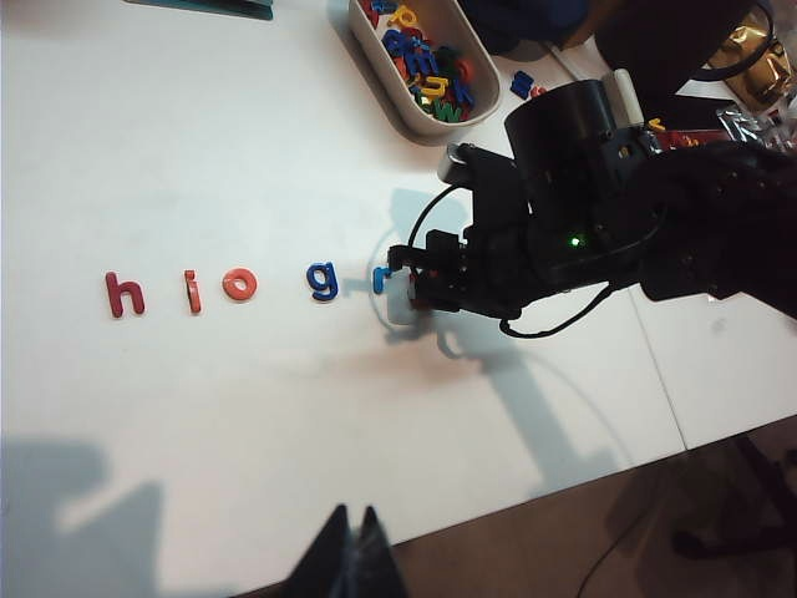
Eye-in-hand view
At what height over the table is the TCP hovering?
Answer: 0.320 meters
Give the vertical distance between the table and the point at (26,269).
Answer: 0.000 meters
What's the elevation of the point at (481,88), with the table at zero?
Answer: 0.037 meters
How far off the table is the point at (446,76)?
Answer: 0.026 meters
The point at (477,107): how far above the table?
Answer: 0.031 meters
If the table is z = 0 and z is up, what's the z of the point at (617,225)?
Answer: 0.235 meters
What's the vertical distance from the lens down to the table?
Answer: 0.417 meters
